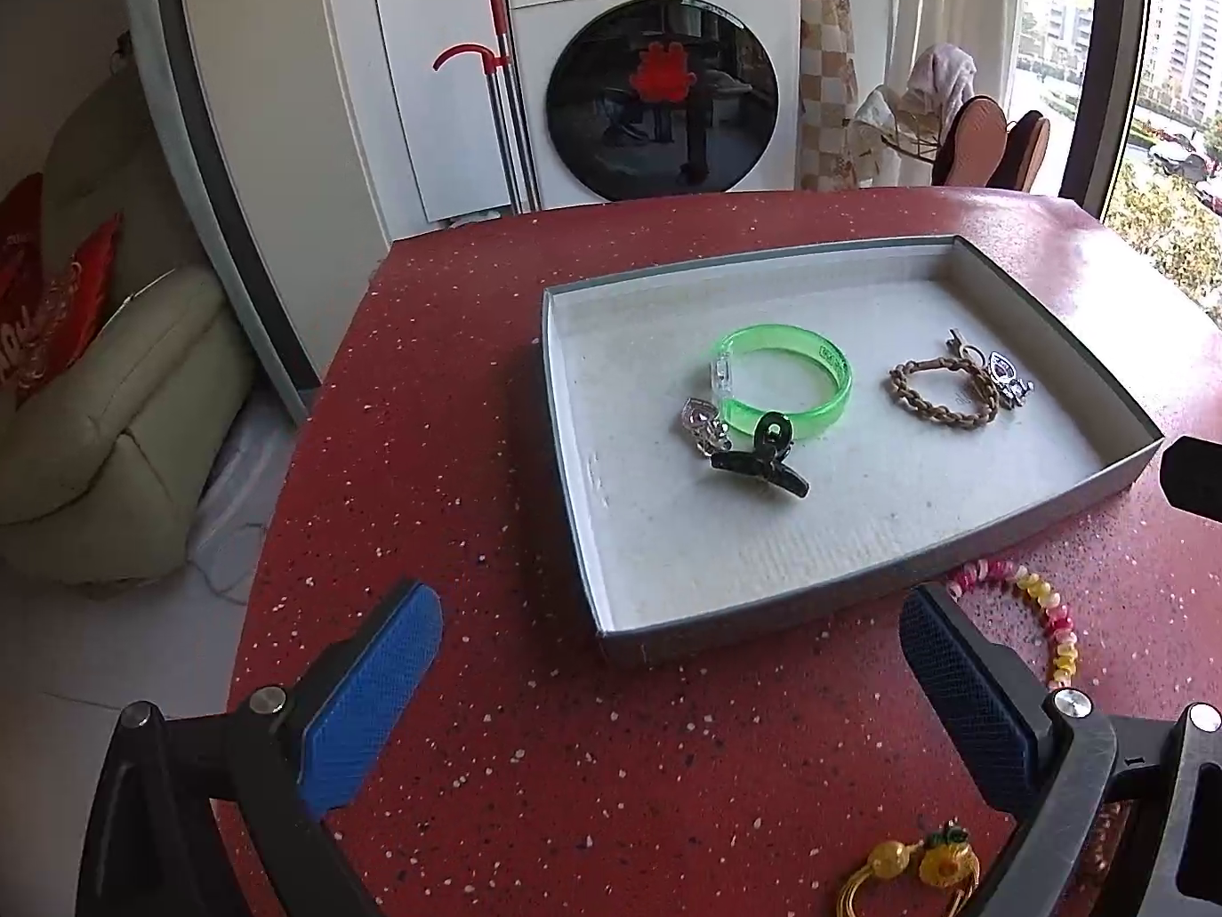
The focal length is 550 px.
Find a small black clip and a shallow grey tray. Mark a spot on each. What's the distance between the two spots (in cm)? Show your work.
Small black clip: pixel (773, 438), depth ≈ 23.6 cm
Shallow grey tray: pixel (694, 558), depth ≈ 21.5 cm
Difference across the image ≈ 5.9 cm
Depth difference = 23.6 - 21.5 = 2.1 cm
Distance = √(difference across the image² + depth difference²) = √(5.9² + 2.1²) = 6.3 cm
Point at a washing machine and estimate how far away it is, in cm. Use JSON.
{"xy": [654, 44], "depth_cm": 90.1}
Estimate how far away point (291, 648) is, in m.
0.190
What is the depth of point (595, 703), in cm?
17.8
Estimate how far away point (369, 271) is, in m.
0.844
